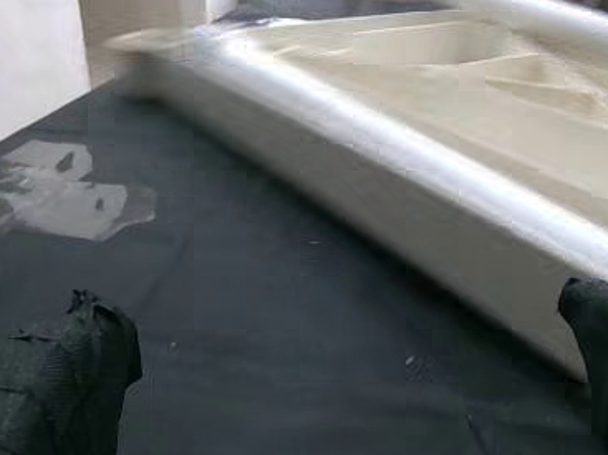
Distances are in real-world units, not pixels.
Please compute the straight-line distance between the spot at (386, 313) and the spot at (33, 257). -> 13.3 cm
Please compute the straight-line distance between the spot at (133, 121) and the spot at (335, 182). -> 17.2 cm
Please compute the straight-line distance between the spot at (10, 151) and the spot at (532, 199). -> 27.0 cm
